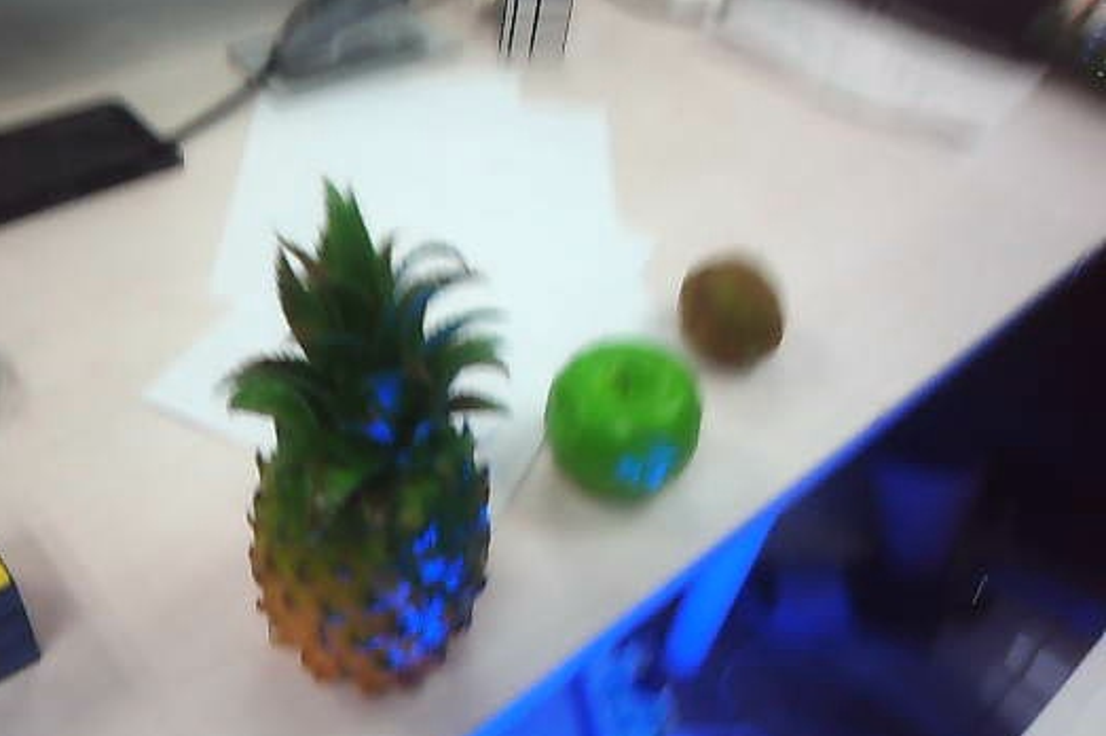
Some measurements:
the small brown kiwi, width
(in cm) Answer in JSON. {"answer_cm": 5.8}
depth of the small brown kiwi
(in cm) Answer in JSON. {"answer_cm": 55.8}
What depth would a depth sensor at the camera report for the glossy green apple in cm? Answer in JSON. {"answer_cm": 46.7}
